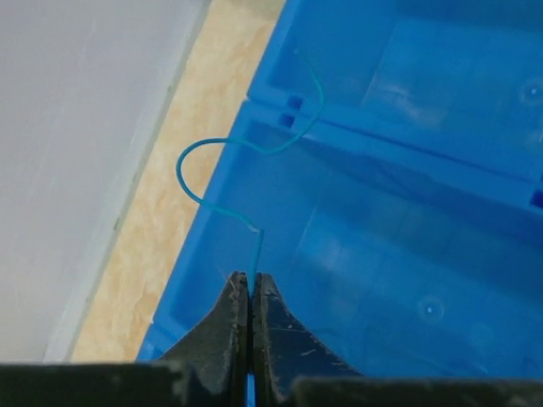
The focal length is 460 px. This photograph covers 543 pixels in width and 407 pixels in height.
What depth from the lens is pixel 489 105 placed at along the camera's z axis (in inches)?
12.25

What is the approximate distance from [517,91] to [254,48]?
0.233m

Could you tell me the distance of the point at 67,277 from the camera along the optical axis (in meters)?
0.504

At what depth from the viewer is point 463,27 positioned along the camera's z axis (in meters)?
0.331

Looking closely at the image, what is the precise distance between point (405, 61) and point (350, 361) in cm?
22.3

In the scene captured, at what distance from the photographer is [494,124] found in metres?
0.307

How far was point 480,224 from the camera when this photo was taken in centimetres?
29.2

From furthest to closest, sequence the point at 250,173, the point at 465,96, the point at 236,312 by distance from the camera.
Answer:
the point at 465,96, the point at 250,173, the point at 236,312

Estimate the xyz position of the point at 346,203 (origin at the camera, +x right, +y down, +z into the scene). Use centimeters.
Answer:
(5.6, 0.0, 35.1)

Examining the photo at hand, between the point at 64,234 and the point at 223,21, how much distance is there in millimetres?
277

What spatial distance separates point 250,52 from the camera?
442 millimetres

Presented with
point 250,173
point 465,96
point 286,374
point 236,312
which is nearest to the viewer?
point 286,374

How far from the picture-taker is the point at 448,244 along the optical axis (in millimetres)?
305

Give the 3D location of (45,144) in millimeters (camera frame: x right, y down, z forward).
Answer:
(-217, -56, 435)

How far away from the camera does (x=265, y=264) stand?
338 mm

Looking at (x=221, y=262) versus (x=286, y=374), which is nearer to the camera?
(x=286, y=374)

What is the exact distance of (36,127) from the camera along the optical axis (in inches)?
16.67

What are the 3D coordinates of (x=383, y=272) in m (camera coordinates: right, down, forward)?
(0.078, 0.049, 0.326)

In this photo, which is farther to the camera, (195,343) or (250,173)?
(250,173)

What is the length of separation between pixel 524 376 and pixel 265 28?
0.349m

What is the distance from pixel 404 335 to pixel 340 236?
84 millimetres

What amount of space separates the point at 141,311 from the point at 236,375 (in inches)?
16.24

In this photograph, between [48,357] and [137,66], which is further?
[48,357]
